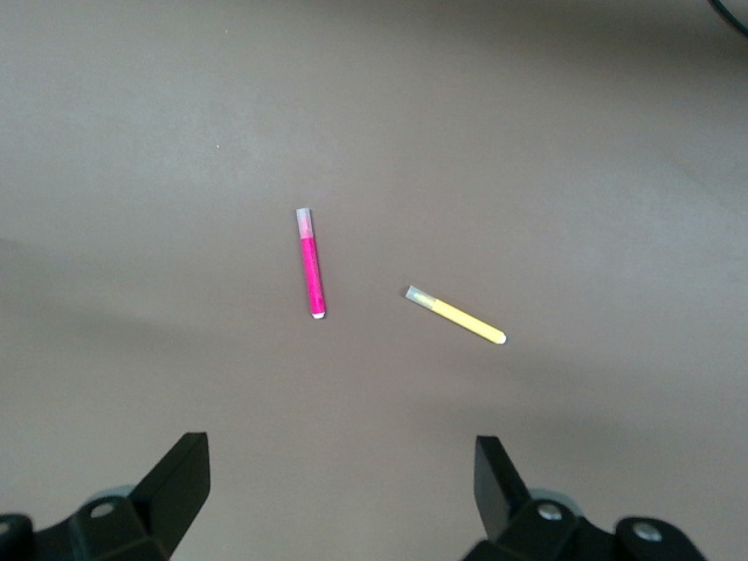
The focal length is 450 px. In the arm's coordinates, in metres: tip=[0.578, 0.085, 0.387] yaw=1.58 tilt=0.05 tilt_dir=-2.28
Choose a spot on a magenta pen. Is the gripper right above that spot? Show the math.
Magenta pen: at (302, 213)
Spot straight below the gripper: (376, 304)
Offset right in the picture ~ -0.088 m
Offset up in the picture ~ 0.111 m
Picture right, in the arm's axes = (cos(yaw), sin(yaw)) = (cos(1.58), sin(1.58)) = (-0.009, 1.000)
Picture up, in the arm's axes = (-sin(yaw), cos(yaw)) = (-1.000, -0.009)
Move = offset right * picture right + offset up * picture up = -0.088 * (-0.009, 1.000) + 0.111 * (-1.000, -0.009) = (-0.110, -0.089) m
New position = tip + move = (0.578, 0.085) + (-0.110, -0.089) = (0.468, -0.004) m
Distance to move = sqrt((-0.110)**2 + (-0.089)**2) = 0.141 m
Lined up (within 0.02 m)? 0.141 >= 0.02, so no
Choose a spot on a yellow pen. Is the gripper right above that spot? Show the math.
Yellow pen: at (418, 297)
Spot straight below the gripper: (376, 304)
Offset right in the picture ~ 0.050 m
Offset up in the picture ~ 0.009 m
Picture right, in the arm's axes = (cos(yaw), sin(yaw)) = (cos(1.58), sin(1.58)) = (-0.009, 1.000)
Picture up, in the arm's axes = (-sin(yaw), cos(yaw)) = (-1.000, -0.009)
Move = offset right * picture right + offset up * picture up = 0.050 * (-0.009, 1.000) + 0.009 * (-1.000, -0.009) = (-0.009, 0.050) m
New position = tip + move = (0.578, 0.085) + (-0.009, 0.050) = (0.569, 0.135) m
Distance to move = sqrt((-0.009)**2 + 0.050**2) = 0.051 m
Lined up (within 0.02 m)? 0.051 >= 0.02, so no
